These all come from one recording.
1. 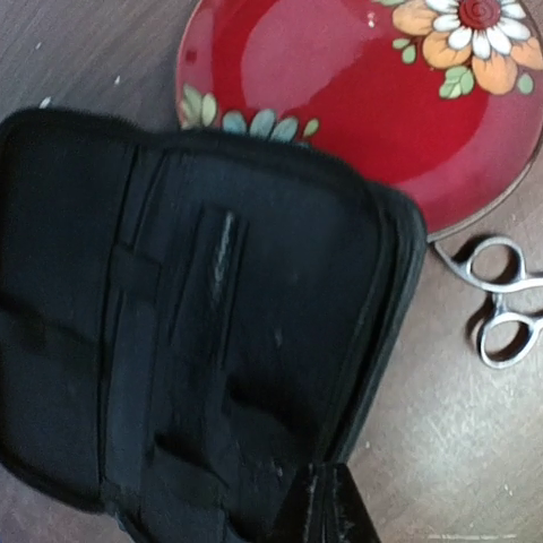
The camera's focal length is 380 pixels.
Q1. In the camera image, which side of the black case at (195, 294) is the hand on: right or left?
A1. Right.

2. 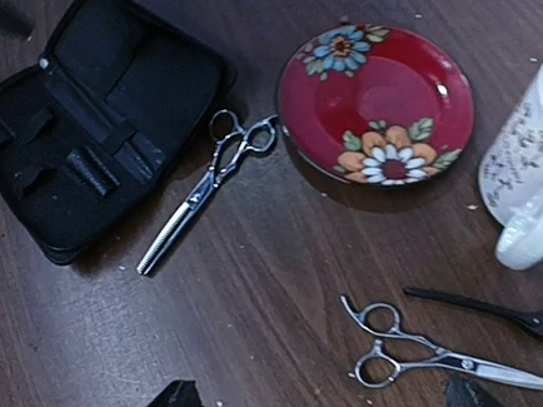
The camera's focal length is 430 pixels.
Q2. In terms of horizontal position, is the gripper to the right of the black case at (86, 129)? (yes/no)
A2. Yes.

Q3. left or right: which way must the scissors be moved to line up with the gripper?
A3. Left.

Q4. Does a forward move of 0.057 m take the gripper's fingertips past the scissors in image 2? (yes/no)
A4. No.

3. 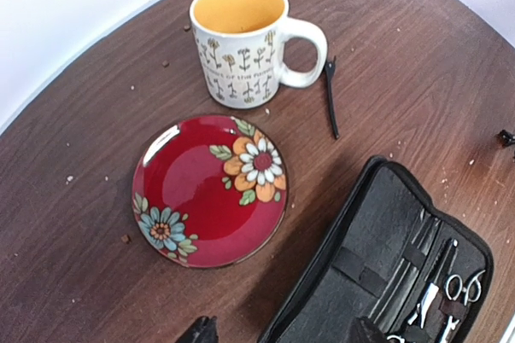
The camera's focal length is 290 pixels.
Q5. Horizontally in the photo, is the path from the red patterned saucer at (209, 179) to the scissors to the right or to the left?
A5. Right.

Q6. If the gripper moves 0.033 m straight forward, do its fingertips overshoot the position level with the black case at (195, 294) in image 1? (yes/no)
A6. No.

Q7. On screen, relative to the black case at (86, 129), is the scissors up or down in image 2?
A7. Down.

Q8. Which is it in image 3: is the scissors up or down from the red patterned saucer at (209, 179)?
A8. Down.

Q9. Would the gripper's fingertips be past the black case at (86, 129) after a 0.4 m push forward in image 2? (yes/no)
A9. Yes.

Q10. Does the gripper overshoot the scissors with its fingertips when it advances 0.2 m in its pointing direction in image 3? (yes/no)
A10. Yes.

